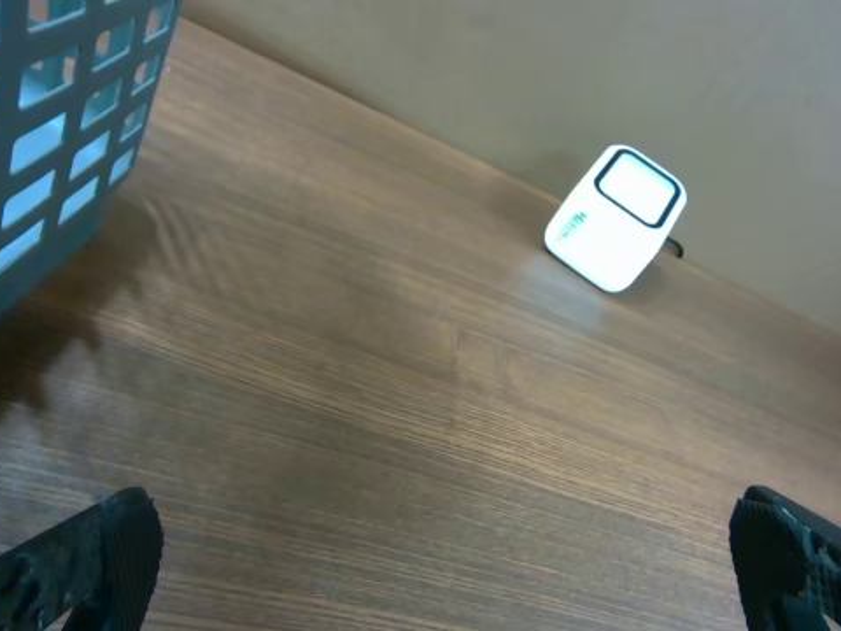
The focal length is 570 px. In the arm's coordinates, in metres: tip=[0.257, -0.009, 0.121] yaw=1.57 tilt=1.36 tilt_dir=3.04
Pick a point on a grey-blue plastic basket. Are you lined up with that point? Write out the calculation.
Grey-blue plastic basket: pixel (23, 76)
Spot straight below the gripper: below the image
Offset right in the image ≈ -0.121 m
Offset up in the image ≈ 0.105 m
Image right, in the arm's axes = (cos(yaw), sin(yaw)) = (cos(1.57), sin(1.57)) = (0.001, 1.000)
Image up, in the arm's axes = (-sin(yaw), cos(yaw)) = (-1.000, 0.001)
Move = offset right × image right + offset up × image up = -0.121 × (0.001, 1.000) + 0.105 × (-1.000, 0.001) = (-0.105, -0.121) m
New position = tip + move = (0.257, -0.009) + (-0.105, -0.121) = (0.152, -0.130) m
Length of the move = √((-0.105)² + (-0.121)²) = 0.160 m
Lined up (within 0.02 m)? 0.160 ≥ 0.02, so no
